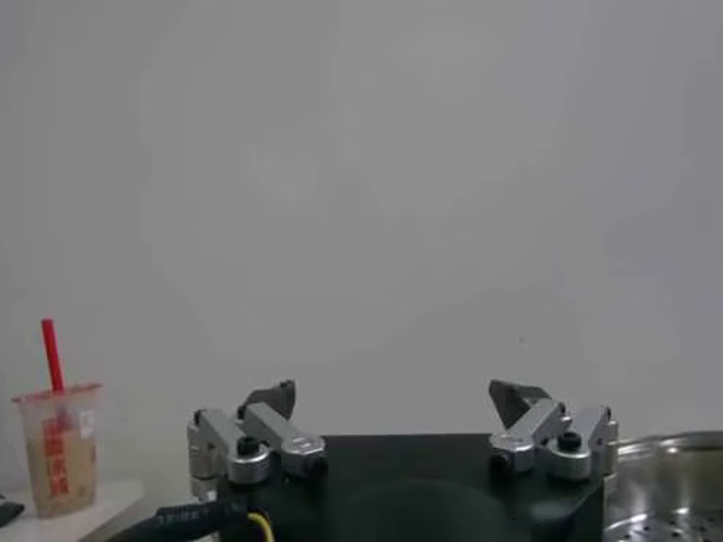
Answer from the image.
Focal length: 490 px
How far apart are the surface at (564, 380) and the surface at (271, 264) in real space, point to point? Measure in cm.
Answer:
About 42.7cm.
How far is the surface at (443, 258) to the surface at (583, 142)? Measure in cm.
Answer:
About 24.5cm.
Distance from camera to the surface at (383, 357): does it exceed 37cm? Answer yes or no.
Answer:
Yes.
In the actual world, the surface at (663, 402) is how far from the surface at (383, 357)? Measure in cm.
Answer:
About 37.2cm.
Please tell me the depth of the surface at (271, 264) as seen from the camera. Measure in cm.
Answer:
About 67.9cm.
How far away from the viewer does the surface at (564, 380) sit? Measure in cm.
Answer:
About 63.5cm.
In this picture, how far from the camera is the surface at (443, 258)? Measure in cm.
Answer:
About 65.7cm.
